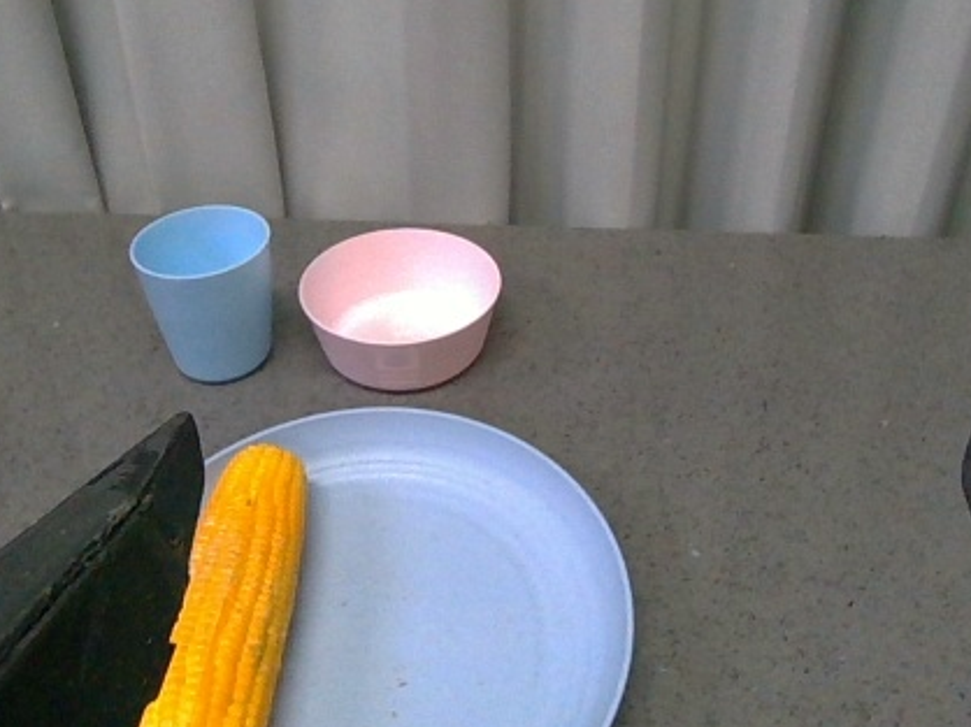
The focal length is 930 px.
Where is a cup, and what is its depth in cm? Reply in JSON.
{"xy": [203, 291], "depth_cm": 49.4}
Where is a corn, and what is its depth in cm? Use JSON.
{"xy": [228, 600], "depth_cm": 35.2}
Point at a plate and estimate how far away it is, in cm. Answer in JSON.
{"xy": [442, 591], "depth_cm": 40.7}
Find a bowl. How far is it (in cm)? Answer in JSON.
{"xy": [400, 303], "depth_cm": 59.5}
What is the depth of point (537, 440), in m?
0.495
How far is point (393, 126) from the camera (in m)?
0.658
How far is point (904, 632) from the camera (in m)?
0.393
